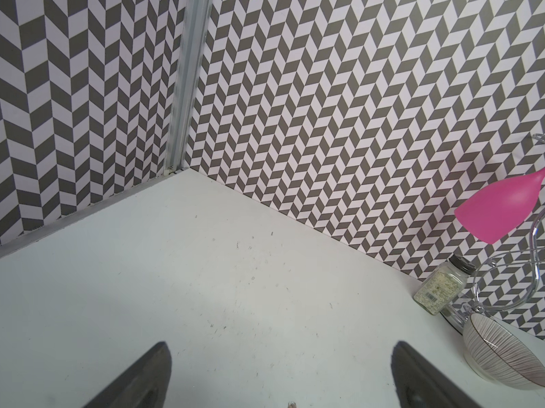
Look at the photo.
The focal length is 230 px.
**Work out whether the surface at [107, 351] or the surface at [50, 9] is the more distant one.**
surface at [50, 9]

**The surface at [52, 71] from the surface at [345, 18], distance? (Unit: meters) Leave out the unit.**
0.445

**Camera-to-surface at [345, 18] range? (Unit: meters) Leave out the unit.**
0.430

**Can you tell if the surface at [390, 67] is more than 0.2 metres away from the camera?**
yes

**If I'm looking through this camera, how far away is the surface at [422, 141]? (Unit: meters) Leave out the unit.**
0.473

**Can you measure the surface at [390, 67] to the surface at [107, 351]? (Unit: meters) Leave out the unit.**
0.571

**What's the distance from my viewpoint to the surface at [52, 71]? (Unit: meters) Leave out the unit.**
0.288

